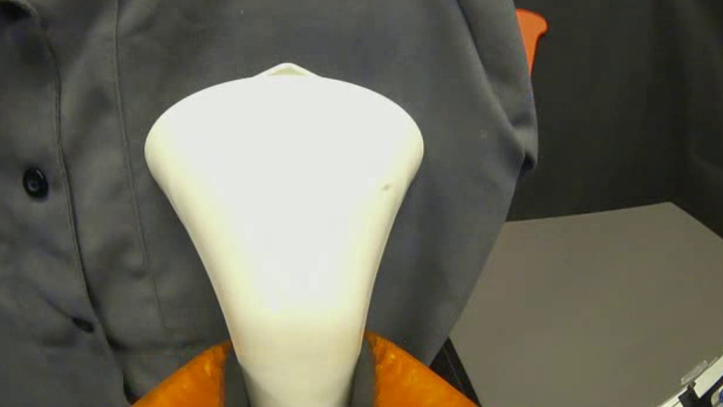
pixel (601, 88) observed depth ... 1000 mm
pixel (591, 99) depth ... 1013 mm
lens-to-pixel (252, 366) distance ... 114 mm
